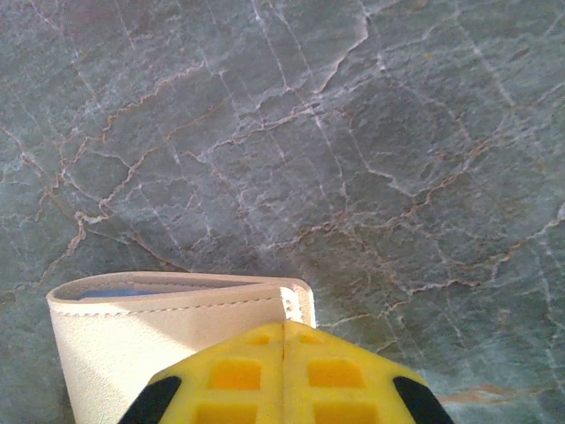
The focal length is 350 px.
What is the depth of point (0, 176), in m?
0.123
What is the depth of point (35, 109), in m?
0.111
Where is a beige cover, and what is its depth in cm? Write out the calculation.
Location: (115, 340)
Edges: (61, 359), (312, 301)
Span in the image = √((312 - 61)² + (359 - 301)²) = 258 px
Physical span ≈ 7.7 cm
Depth = focal length × physical span / span in the image = 350 × 7.7 / 258 = 10.4 cm
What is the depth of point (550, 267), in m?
0.076
